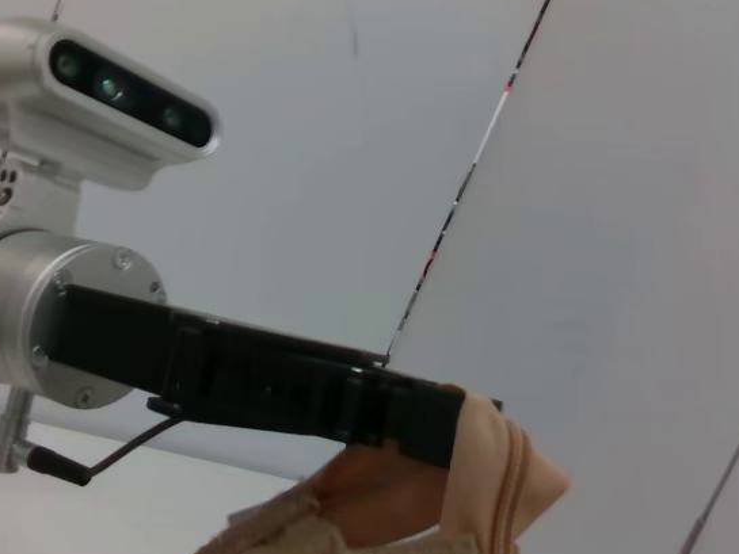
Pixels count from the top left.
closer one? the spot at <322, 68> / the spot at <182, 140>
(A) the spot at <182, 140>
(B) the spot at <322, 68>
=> (A) the spot at <182, 140>
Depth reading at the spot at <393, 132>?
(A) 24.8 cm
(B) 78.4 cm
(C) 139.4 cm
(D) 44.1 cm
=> (B) 78.4 cm
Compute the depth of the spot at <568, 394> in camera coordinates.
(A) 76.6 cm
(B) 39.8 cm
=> (A) 76.6 cm
